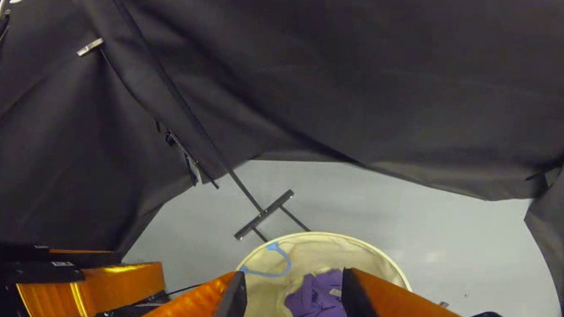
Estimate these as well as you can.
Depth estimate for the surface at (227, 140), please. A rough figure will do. 107 cm.
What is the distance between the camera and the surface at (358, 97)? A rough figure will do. I'd estimate 71 cm.
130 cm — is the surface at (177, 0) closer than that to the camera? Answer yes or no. Yes
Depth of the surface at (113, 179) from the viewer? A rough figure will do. It's roughly 102 cm from the lens.
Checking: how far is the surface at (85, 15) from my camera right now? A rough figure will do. Looks like 64 cm.
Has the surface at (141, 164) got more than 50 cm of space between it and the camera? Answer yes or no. Yes
